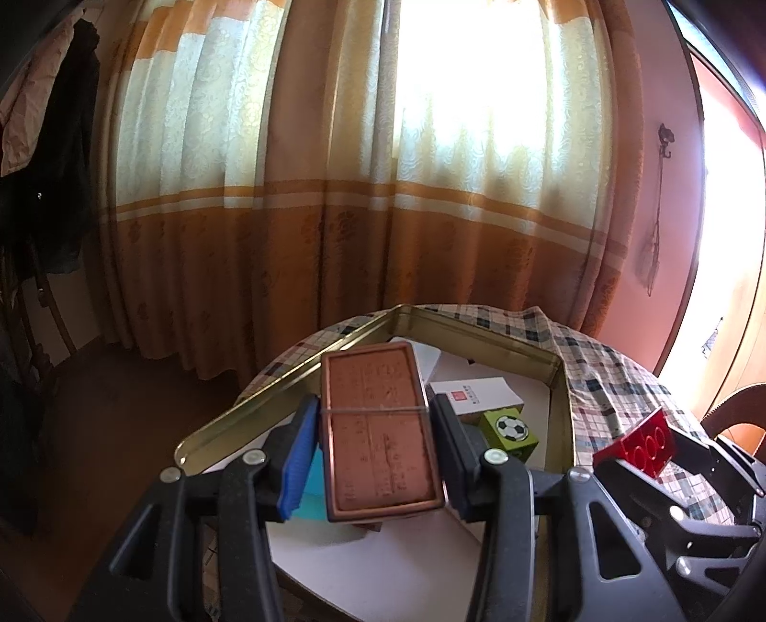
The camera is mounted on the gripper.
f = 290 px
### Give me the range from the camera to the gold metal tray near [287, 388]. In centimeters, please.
Close to 19.9 centimeters.

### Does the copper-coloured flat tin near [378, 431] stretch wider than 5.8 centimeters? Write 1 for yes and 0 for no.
0

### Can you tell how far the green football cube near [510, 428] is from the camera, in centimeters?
I'd say 18.3 centimeters.

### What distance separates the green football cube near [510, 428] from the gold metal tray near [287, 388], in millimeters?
I get 161 millimeters.

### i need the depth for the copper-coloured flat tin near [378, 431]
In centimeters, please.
About 10.3 centimeters.

